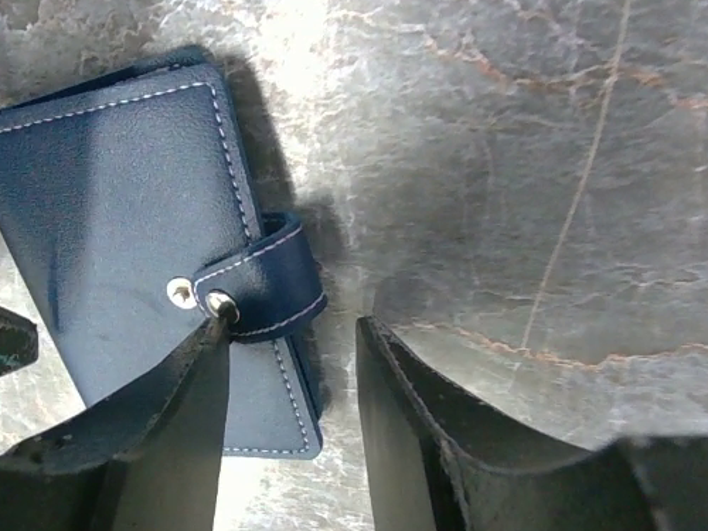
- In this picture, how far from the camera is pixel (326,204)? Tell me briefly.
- About 0.143 m.
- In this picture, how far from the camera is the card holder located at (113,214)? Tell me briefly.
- About 0.148 m.
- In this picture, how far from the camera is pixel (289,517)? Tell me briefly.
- About 0.198 m.
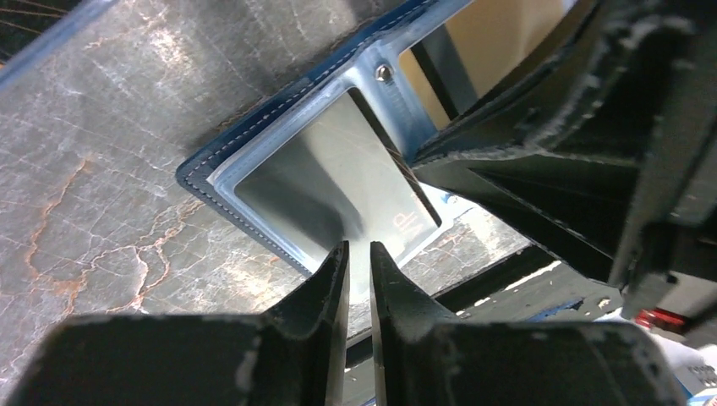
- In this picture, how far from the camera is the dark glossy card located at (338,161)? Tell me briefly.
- About 0.134 m.
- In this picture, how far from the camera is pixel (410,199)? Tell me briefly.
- About 0.158 m.
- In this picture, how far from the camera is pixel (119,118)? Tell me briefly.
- About 0.118 m.
